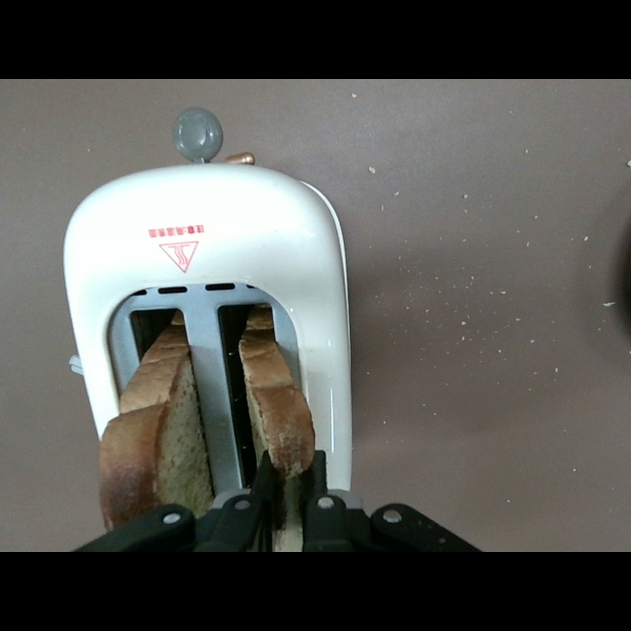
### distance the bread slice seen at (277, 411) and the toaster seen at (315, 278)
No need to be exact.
6 cm

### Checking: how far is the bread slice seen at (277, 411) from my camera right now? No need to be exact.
14 cm

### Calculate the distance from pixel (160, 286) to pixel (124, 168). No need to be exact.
20 cm

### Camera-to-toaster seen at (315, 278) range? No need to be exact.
18 cm

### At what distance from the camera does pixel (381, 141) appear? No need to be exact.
31 cm

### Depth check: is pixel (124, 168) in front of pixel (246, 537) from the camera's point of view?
no

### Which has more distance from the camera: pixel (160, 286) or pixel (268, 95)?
pixel (268, 95)

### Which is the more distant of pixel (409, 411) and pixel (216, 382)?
pixel (409, 411)

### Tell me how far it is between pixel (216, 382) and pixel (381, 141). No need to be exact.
23 cm

